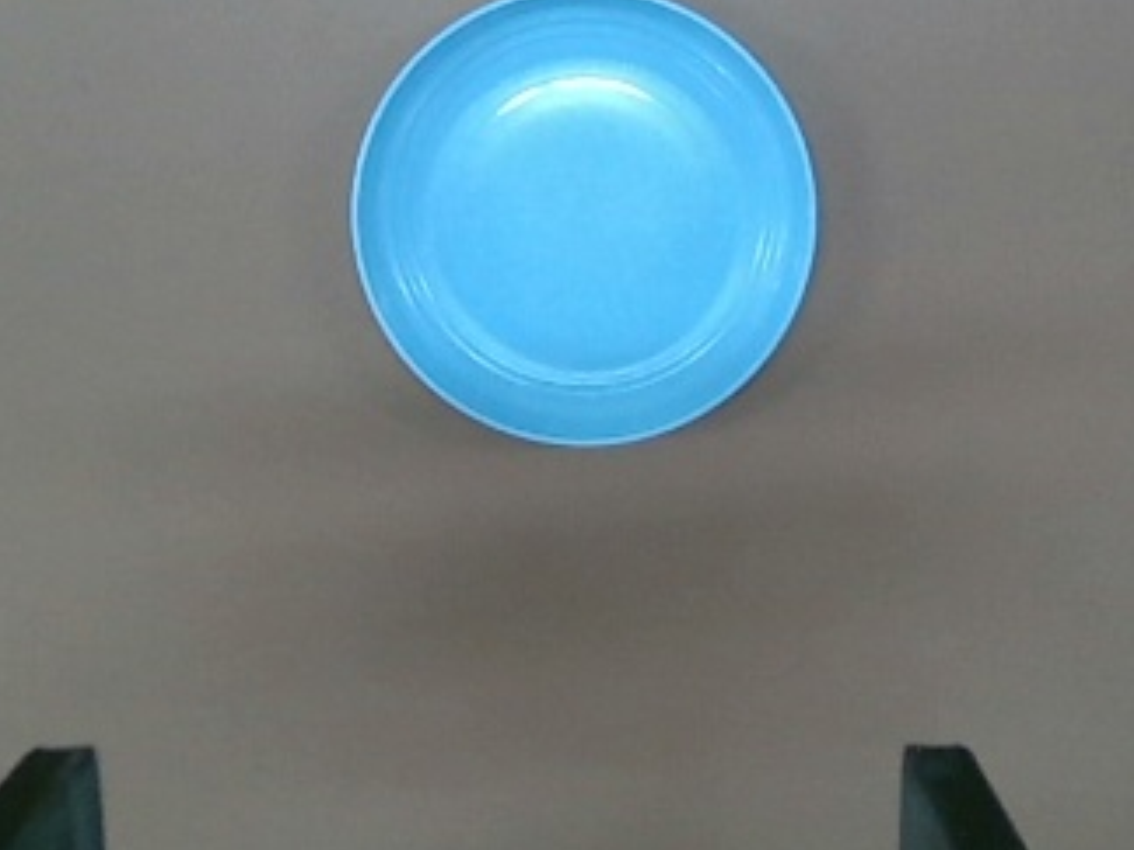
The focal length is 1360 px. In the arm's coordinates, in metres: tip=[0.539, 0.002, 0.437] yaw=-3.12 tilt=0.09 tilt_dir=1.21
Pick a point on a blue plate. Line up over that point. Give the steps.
Blue plate: at (586, 180)
Going straight down, the gripper lands at: (603, 232)
Error right in the picture ~ -0.008 m
Error up in the picture ~ 0.023 m
Picture right, in the arm's axes = (cos(yaw), sin(yaw)) = (cos(-3.12), sin(-3.12)) = (-1.000, -0.022)
Picture up, in the arm's axes = (-sin(yaw), cos(yaw)) = (0.022, -1.000)
Move = error right * picture right + error up * picture up = -0.008 * (-1.000, -0.022) + 0.023 * (0.022, -1.000) = (0.009, -0.023) m
New position = tip + move = (0.539, 0.002) + (0.009, -0.023) = (0.548, -0.021) m
Distance to move = sqrt(0.009**2 + (-0.023)**2) = 0.025 m
Lined up already (within 0.02 m)? 0.025 >= 0.02, so no
